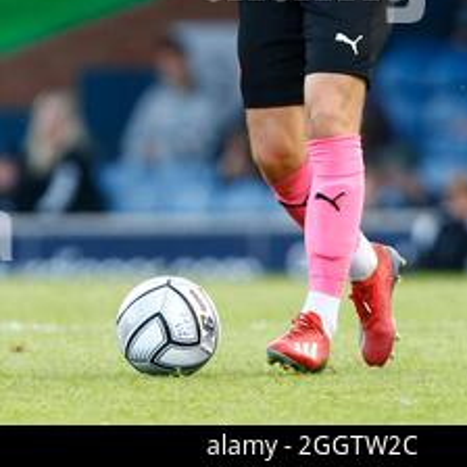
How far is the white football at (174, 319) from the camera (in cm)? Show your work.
Opposite edges: (115, 325), (219, 325)
Physical size ≈ 29.8 cm
Size in pixels = 219 - 115 = 104 px
Focal length ≈ 2600 px
Distance from the camera = focal length × physical size / size in pixels = 2600 × 29.8 / 104 = 745.0 cm
